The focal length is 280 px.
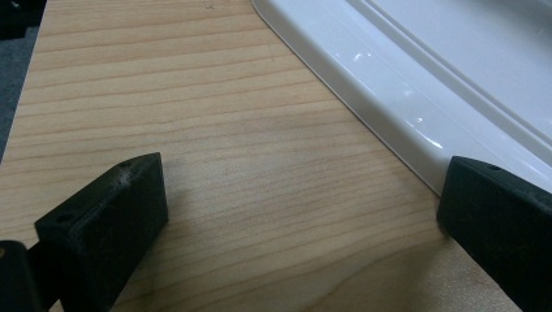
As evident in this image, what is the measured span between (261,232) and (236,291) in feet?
0.07

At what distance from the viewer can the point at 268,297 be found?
0.09m

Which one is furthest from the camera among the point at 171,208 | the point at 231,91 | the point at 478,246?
the point at 231,91

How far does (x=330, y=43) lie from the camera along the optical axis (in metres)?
0.11

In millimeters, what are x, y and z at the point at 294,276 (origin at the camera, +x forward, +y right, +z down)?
(89, 6, 38)

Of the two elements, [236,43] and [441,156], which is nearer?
[441,156]

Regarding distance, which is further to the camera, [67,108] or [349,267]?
[67,108]

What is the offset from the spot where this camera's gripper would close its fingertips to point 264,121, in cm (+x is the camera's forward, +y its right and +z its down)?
(0.1, -1.5, -2.0)

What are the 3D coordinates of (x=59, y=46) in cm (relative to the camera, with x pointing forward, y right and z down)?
(13.0, -10.0, -5.1)

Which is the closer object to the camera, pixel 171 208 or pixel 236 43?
pixel 171 208

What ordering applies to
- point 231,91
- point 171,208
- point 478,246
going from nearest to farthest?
point 478,246, point 171,208, point 231,91

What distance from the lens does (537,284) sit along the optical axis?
60mm

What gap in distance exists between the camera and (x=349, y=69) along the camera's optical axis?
0.332 ft

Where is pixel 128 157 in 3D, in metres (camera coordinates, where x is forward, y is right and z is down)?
(0.106, -0.055, 0.001)

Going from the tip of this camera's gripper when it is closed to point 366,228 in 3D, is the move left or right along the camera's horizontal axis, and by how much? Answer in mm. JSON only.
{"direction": "right", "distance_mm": 20}

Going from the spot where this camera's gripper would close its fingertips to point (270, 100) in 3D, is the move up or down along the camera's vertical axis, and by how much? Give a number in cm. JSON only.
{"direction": "up", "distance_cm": 3.0}

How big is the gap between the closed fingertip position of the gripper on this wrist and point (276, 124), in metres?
0.02

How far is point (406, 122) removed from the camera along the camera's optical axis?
3.66 inches

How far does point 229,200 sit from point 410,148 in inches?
2.49

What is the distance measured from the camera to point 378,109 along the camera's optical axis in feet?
0.31

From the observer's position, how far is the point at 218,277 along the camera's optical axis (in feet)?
0.29

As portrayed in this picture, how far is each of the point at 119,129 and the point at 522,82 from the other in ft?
0.52

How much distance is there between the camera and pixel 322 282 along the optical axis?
0.290 feet

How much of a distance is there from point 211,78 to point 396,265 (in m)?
0.10

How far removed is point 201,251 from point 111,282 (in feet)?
0.10

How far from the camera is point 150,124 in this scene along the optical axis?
112 millimetres
